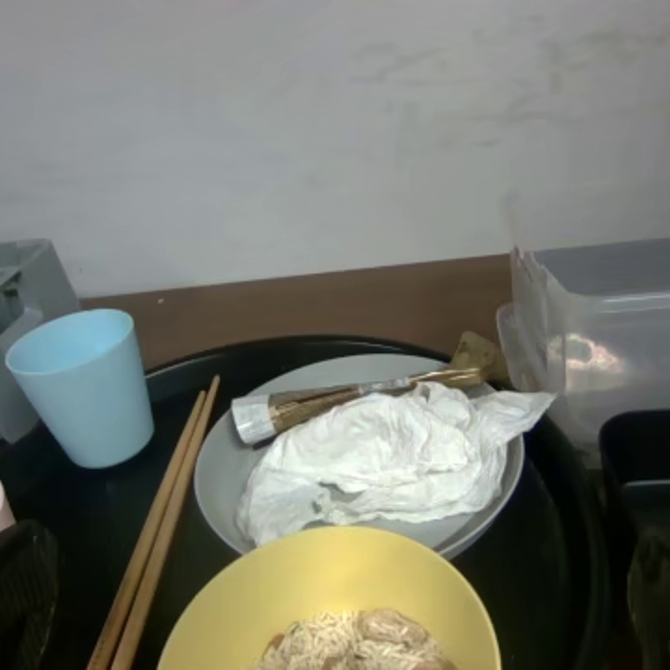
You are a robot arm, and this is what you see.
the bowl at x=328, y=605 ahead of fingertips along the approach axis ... 10.3 cm
